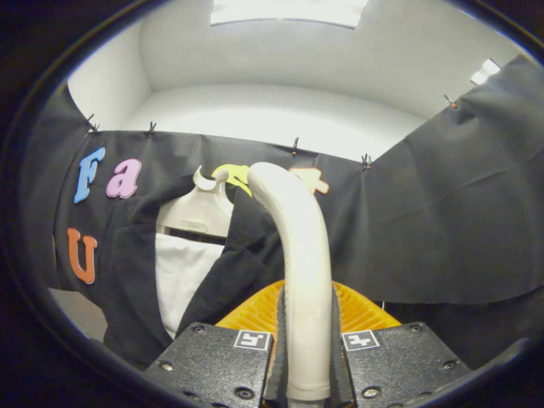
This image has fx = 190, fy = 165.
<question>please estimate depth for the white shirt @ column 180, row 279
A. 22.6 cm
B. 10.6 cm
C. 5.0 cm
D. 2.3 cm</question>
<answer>A.</answer>
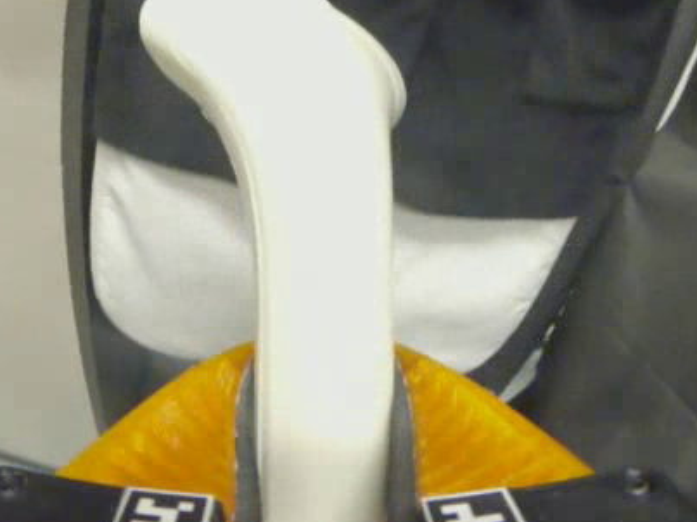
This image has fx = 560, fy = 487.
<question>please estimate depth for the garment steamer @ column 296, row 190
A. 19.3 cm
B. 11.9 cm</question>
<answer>B.</answer>
